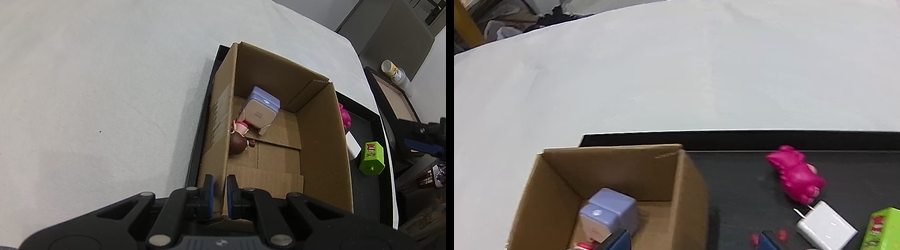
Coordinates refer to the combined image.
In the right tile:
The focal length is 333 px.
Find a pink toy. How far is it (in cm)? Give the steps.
Location: (794, 175)
Endpoints: (781, 186), (808, 163)
Apparent size = sqrt((808 - 781)^2 + (186 - 163)^2) = 35 px
True size ≈ 3.5 cm
Depth = focal length * true size / apparent size = 333 * 3.5 / 35 = 33.3 cm
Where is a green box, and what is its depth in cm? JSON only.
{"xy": [888, 237], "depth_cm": 24.2}
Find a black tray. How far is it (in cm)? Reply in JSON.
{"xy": [884, 175], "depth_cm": 31.8}
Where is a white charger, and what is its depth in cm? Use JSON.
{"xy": [826, 227], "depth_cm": 28.7}
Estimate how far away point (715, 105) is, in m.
0.439
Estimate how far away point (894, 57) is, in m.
0.417
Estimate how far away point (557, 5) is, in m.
1.802
